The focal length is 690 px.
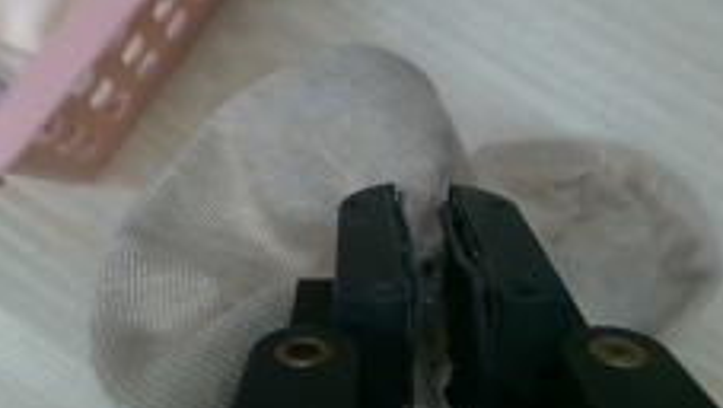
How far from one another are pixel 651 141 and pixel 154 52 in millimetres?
162

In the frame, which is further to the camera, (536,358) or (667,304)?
(667,304)

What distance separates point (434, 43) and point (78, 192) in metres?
0.128

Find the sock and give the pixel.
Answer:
(230,250)

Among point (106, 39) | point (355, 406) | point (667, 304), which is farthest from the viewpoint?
point (667, 304)

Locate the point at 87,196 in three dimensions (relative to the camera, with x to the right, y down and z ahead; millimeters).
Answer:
(-89, -3, 226)

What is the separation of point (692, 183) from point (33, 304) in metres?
0.219

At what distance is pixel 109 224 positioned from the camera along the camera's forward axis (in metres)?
0.225

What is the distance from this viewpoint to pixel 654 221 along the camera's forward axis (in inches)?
8.65

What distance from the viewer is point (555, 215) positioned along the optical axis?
8.33 inches

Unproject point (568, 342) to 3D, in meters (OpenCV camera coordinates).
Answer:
(0.022, 0.015, 0.073)

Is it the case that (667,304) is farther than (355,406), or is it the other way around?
(667,304)

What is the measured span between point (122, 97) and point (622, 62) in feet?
0.532

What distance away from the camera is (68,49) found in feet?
0.476

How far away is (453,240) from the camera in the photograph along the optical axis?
97 millimetres

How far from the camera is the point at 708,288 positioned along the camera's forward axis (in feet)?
0.732

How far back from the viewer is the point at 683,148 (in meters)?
0.230

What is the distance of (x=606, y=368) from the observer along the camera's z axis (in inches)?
2.70
